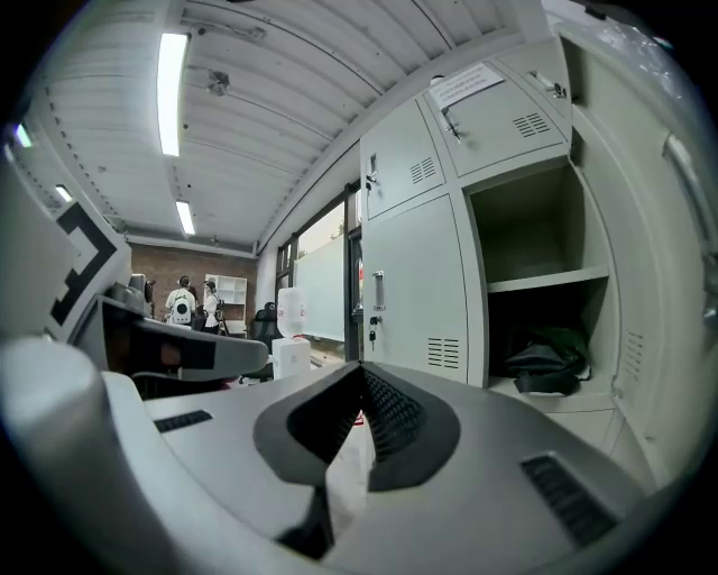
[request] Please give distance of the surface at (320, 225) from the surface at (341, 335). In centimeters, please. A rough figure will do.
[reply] 173 centimeters
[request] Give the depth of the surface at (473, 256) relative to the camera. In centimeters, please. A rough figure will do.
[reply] 30 centimeters
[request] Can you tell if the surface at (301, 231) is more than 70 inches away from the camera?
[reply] yes
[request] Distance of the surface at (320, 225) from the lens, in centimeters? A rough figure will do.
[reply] 260 centimeters
